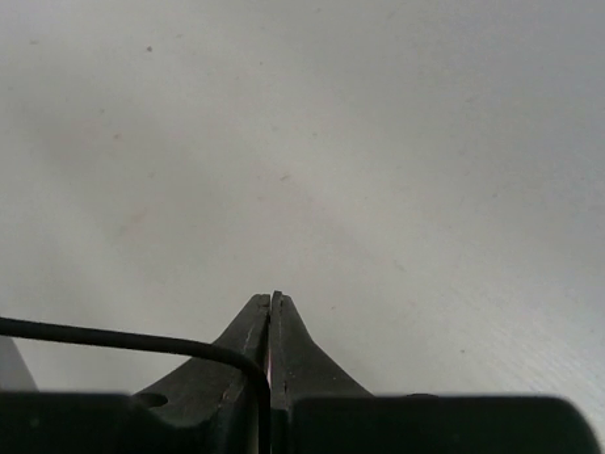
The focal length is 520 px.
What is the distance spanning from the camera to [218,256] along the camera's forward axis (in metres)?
0.330

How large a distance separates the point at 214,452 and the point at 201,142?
14.16 inches

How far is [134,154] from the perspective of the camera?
1.274ft

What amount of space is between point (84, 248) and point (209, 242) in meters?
0.087

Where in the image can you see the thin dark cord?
[42,328]

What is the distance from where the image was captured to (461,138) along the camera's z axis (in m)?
0.367

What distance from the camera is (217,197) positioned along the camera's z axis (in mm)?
357

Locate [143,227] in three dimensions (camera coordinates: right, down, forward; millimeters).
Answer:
(-108, 1, 349)

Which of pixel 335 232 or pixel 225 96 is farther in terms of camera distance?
pixel 225 96

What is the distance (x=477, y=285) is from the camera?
0.989ft

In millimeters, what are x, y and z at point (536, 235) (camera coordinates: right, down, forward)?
(143, 5, 317)

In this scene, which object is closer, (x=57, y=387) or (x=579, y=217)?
(x=57, y=387)

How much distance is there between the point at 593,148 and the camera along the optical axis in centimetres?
35.1

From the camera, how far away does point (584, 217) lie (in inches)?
12.66

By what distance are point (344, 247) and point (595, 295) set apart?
14.6cm

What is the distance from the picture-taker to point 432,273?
1.013 feet

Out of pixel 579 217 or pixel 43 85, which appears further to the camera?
pixel 43 85

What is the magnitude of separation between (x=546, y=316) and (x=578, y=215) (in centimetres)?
7.6
